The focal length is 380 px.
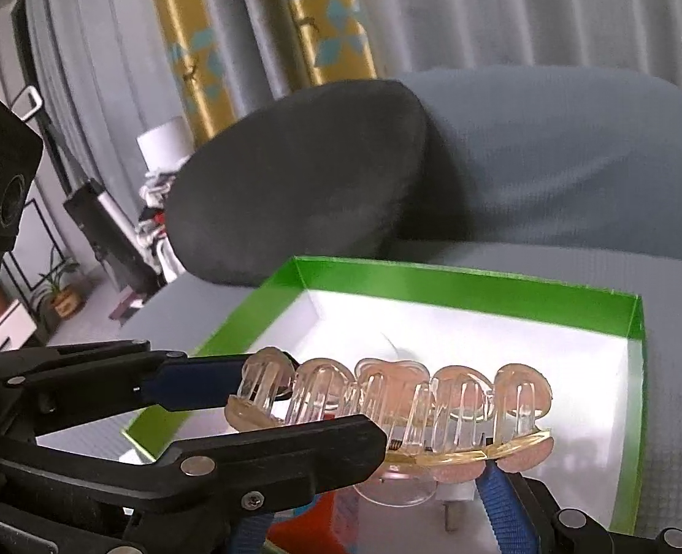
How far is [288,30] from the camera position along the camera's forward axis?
0.85m

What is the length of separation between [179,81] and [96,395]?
1.30 m

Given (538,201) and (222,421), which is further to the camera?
(538,201)

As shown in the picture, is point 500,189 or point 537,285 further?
point 500,189

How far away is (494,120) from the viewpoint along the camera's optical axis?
40.7 centimetres

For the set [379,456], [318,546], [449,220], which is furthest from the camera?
[449,220]

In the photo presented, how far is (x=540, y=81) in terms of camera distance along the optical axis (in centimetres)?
39.3

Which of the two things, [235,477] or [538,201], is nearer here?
[235,477]

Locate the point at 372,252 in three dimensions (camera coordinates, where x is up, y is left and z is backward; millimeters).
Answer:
(22, -27, -330)

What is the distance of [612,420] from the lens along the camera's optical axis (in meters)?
0.18

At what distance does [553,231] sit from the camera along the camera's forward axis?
409mm

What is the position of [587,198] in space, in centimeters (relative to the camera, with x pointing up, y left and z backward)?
(10.6, -28.3, -37.3)

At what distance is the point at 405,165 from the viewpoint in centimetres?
32.2

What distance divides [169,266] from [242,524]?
750 millimetres

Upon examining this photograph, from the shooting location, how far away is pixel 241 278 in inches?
17.58

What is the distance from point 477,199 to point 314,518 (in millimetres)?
407

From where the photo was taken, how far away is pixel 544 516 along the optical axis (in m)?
0.06

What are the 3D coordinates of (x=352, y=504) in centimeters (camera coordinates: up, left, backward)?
(-11.8, -0.4, -17.4)

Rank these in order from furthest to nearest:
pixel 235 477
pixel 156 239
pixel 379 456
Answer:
pixel 156 239
pixel 379 456
pixel 235 477

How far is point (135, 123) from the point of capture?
4.106ft

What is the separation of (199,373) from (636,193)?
1.530 feet

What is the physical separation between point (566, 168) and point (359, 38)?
71.4 cm

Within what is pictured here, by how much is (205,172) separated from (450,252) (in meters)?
0.34
